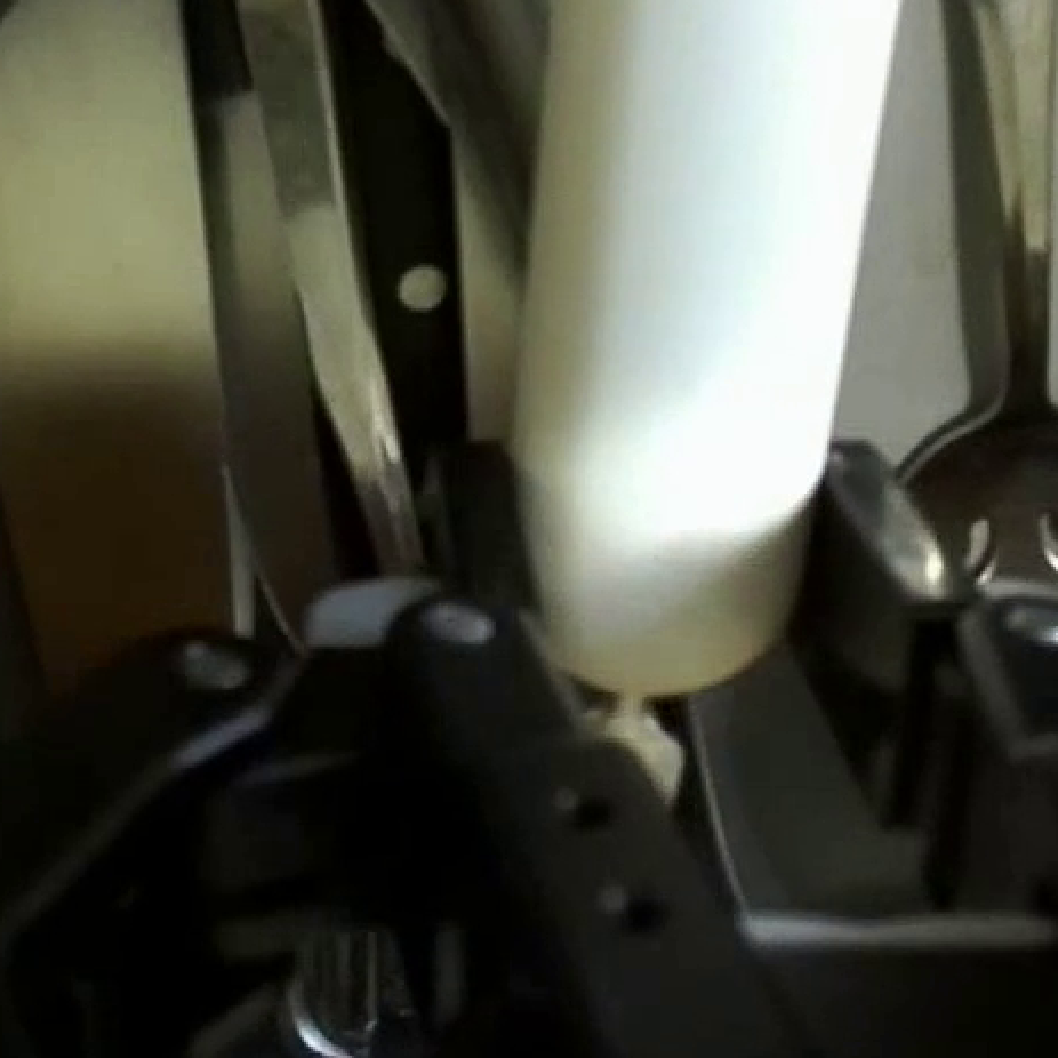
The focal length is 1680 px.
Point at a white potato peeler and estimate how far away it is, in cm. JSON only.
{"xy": [743, 115], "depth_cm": 13.8}
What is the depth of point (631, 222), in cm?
14.5
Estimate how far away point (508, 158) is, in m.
0.23
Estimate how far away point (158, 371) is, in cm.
23.7
